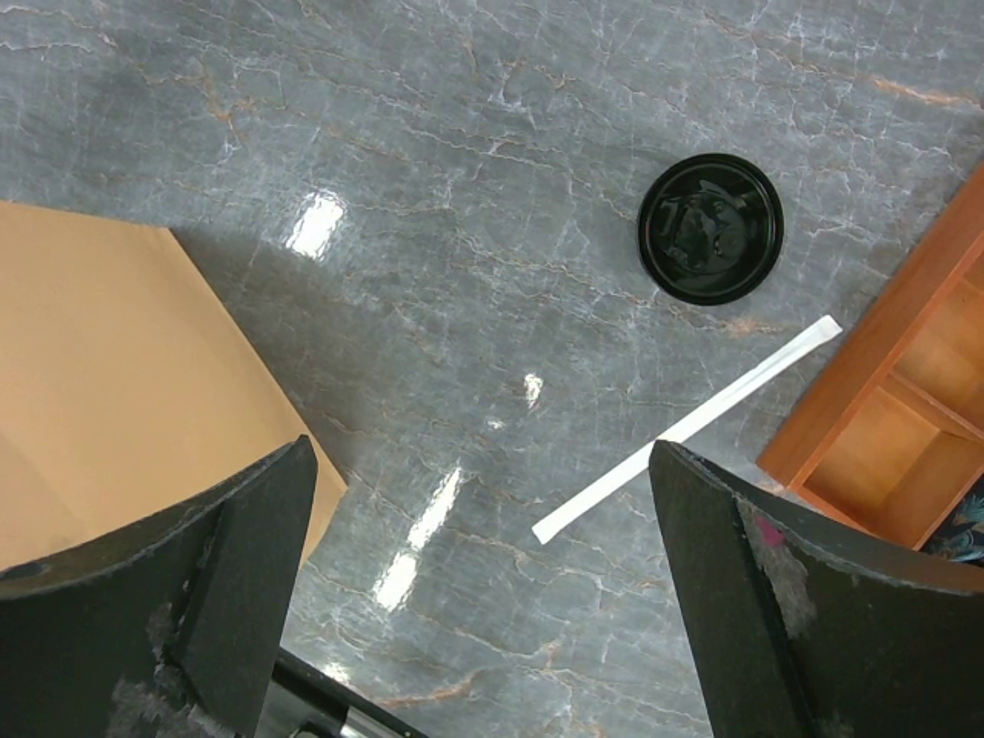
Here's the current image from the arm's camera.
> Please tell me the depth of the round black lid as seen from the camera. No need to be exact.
Close to 38 centimeters.
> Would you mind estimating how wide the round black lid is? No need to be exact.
9 centimeters, roughly.
